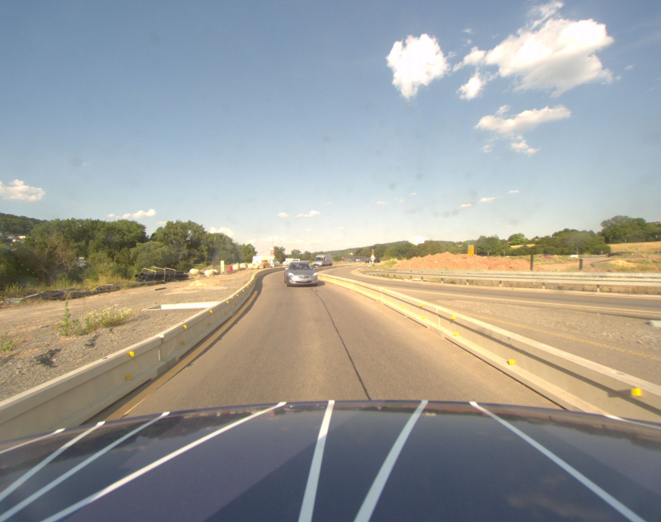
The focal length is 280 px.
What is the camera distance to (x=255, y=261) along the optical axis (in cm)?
6648

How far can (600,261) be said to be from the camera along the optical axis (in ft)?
238

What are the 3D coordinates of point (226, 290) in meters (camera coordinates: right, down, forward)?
(-5.88, 1.67, 15.50)

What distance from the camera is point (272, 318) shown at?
811cm

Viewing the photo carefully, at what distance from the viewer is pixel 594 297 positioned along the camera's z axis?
38.0 feet

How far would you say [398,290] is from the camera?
14.4 metres

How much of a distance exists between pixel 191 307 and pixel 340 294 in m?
6.15

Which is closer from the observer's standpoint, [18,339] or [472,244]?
[18,339]

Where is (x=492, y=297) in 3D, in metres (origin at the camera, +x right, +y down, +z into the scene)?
(6.85, 1.56, 11.62)

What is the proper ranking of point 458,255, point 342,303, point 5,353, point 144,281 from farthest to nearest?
point 458,255, point 144,281, point 342,303, point 5,353

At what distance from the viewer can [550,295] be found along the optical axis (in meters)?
12.3

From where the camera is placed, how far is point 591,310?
8449 millimetres

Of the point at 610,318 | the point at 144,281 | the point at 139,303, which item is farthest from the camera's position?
the point at 144,281

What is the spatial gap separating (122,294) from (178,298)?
7678 millimetres

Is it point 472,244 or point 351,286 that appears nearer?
point 351,286

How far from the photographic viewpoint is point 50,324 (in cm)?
894

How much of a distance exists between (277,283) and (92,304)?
10029 mm

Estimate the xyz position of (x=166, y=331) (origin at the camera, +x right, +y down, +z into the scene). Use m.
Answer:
(-4.00, 1.72, 6.71)

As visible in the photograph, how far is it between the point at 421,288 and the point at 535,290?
6181 mm

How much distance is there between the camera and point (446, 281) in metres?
20.4

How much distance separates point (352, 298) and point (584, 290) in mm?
12300

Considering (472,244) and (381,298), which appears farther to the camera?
(472,244)

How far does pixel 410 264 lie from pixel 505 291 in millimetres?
29416
